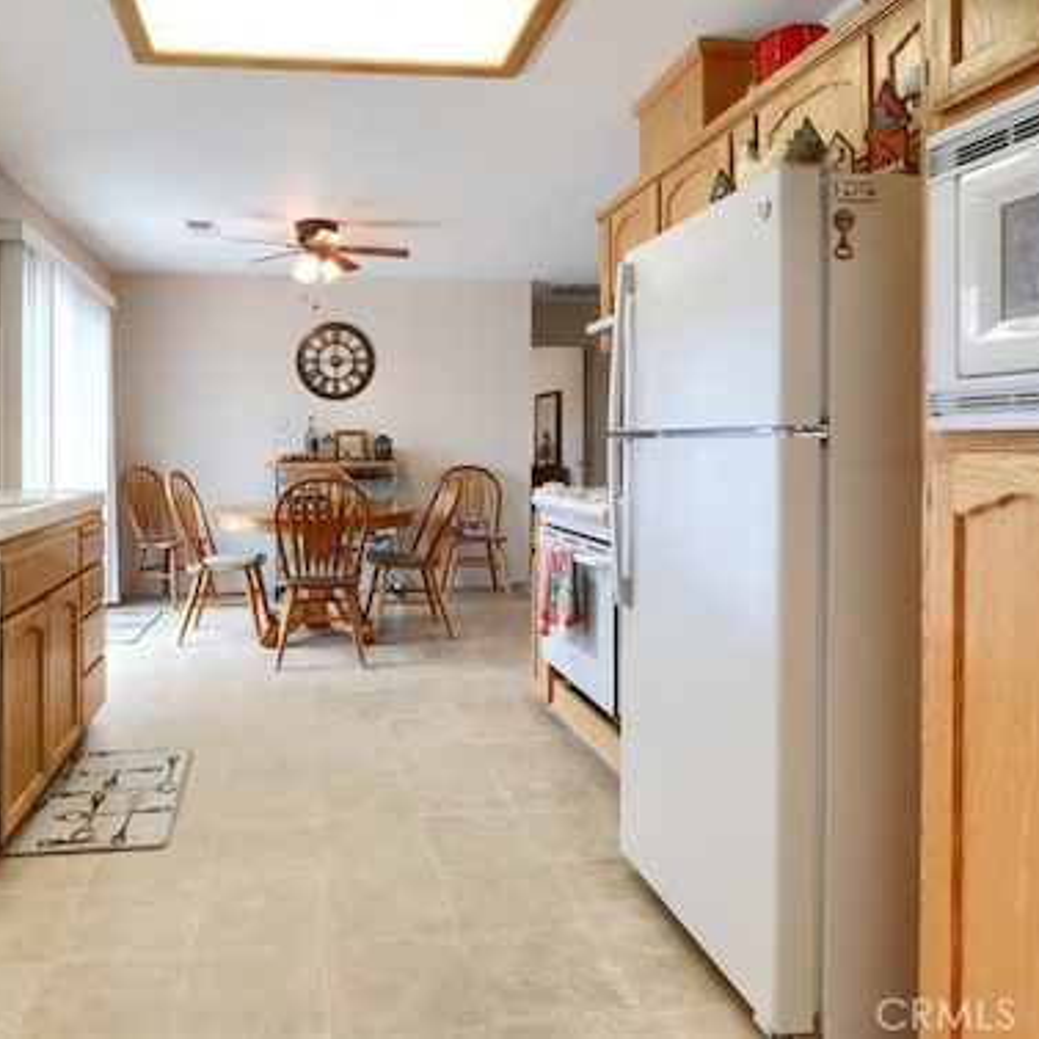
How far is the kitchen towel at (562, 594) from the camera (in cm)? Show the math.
Endpoints: (557, 544), (560, 631)
Actual size ≈ 29.6 cm
Apparent size = √((560 - 557)² + (631 - 544)²) = 87 px
Focal length ≈ 800 px
Depth = focal length · actual size / apparent size = 800 · 29.6 / 87 = 272.2 cm
